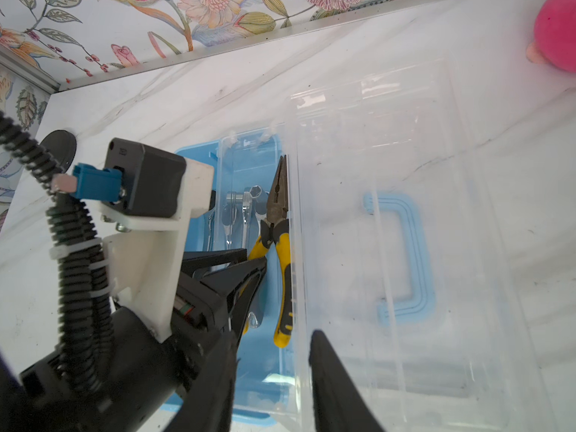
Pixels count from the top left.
point [19, 332] camera depth = 0.42 metres.
more distant of point [309, 50] / point [421, 128] = Point [309, 50].
point [247, 232] camera range = 0.32 metres.
point [386, 152] range from camera = 0.31 metres.
sensor-to-point [230, 360] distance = 0.08 metres.
